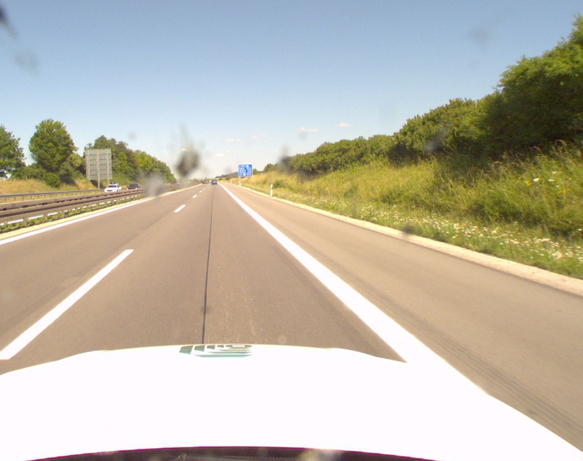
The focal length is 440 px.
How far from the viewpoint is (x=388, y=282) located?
696 centimetres

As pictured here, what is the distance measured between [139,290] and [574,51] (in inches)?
528

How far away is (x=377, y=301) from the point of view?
5842 millimetres

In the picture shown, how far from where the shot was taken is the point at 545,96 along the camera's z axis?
15.0 metres

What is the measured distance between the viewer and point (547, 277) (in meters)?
7.71

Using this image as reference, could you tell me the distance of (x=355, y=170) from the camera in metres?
33.3

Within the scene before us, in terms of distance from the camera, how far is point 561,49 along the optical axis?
15.1 m

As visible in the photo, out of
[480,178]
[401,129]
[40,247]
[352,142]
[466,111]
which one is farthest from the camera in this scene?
[352,142]

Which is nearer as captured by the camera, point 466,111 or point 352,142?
point 466,111

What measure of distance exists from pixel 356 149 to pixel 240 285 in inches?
1269

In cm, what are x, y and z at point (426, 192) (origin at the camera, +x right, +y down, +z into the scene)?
(508, -157, 1863)

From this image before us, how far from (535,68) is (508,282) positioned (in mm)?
9394

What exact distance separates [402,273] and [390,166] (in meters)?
22.4

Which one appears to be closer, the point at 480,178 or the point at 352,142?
the point at 480,178

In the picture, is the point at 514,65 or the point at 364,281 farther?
the point at 514,65

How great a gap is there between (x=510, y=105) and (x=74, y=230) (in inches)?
567

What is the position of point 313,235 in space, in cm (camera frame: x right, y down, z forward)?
(47, 10, 1222)

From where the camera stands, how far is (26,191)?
4931cm

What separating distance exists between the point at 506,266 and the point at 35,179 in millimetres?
74227

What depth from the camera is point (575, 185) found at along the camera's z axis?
11.7 m

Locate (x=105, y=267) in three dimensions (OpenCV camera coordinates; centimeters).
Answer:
(-331, 67, 749)

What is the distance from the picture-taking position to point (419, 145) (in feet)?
82.6

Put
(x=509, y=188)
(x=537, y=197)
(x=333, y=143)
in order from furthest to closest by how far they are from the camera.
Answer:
1. (x=333, y=143)
2. (x=509, y=188)
3. (x=537, y=197)
